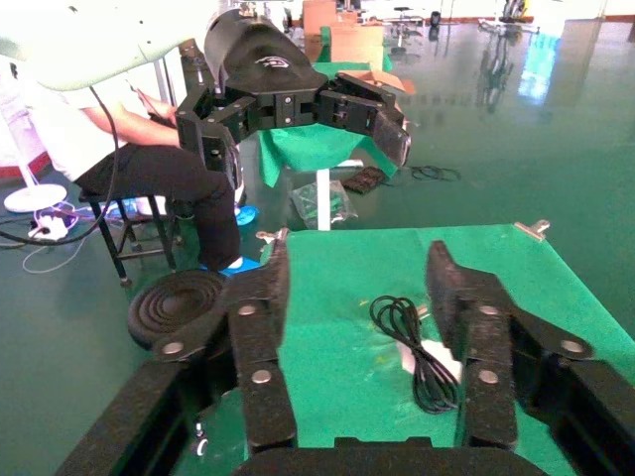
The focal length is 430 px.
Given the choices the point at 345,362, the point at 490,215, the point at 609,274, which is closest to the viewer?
the point at 345,362

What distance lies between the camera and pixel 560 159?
303.0 cm

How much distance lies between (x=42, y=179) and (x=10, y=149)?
26.8 centimetres

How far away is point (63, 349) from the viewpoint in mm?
1617

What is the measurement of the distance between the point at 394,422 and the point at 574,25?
7.146 m

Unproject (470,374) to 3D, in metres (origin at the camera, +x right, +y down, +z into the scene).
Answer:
(0.032, 0.029, 0.089)

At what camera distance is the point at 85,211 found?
2.430 metres

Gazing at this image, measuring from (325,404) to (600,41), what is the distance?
21.851ft

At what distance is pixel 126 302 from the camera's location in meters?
1.830

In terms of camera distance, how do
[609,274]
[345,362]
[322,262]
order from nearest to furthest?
[345,362] → [322,262] → [609,274]

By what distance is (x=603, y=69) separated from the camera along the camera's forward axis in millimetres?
4695

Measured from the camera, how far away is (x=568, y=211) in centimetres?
245.0

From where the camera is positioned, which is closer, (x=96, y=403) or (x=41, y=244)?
(x=96, y=403)

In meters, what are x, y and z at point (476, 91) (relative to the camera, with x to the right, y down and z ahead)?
(1.605, -1.475, 4.318)

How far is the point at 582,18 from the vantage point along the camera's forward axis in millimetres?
6019

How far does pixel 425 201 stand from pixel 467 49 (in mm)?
3729

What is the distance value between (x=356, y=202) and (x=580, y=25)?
5463mm

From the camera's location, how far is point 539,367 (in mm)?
99

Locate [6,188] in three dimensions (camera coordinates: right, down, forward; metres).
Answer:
(-1.926, -0.304, 2.713)

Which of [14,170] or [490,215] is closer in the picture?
[490,215]

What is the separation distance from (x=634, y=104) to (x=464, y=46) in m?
2.257

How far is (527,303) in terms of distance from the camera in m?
0.736
